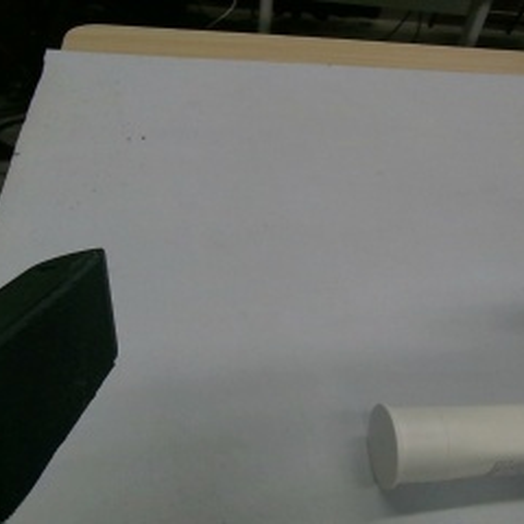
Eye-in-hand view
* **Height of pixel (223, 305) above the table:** 0mm
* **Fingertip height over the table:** 88mm
